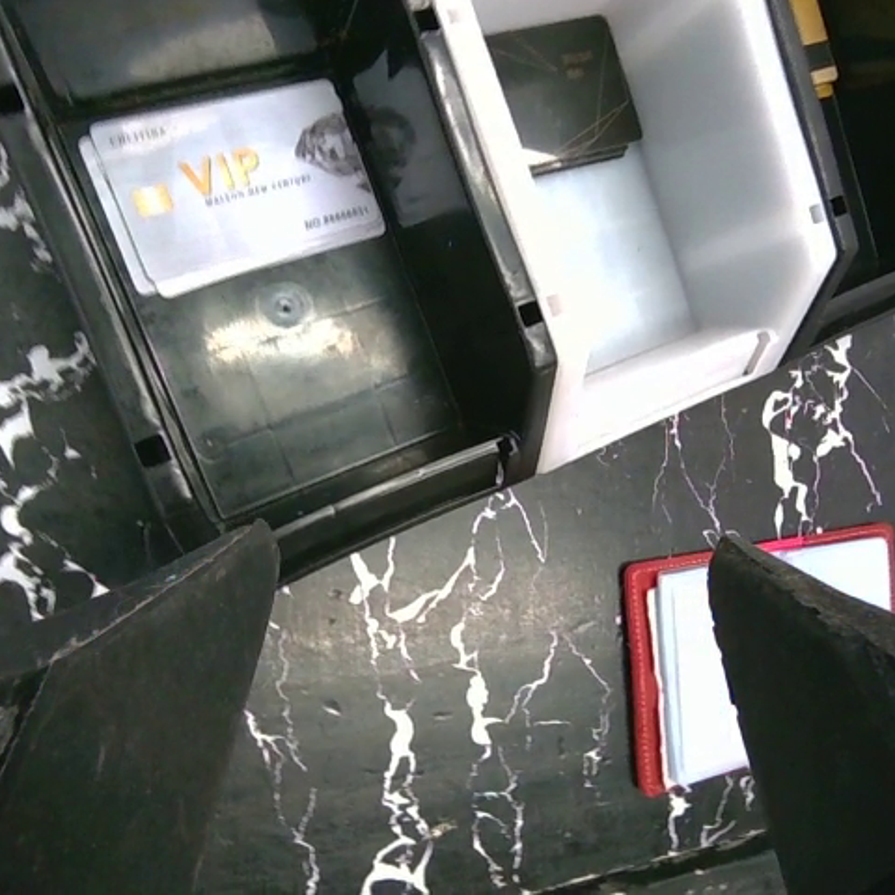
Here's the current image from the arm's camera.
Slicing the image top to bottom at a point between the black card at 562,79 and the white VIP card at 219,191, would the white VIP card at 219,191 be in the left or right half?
Left
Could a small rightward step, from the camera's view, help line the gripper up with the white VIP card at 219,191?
No
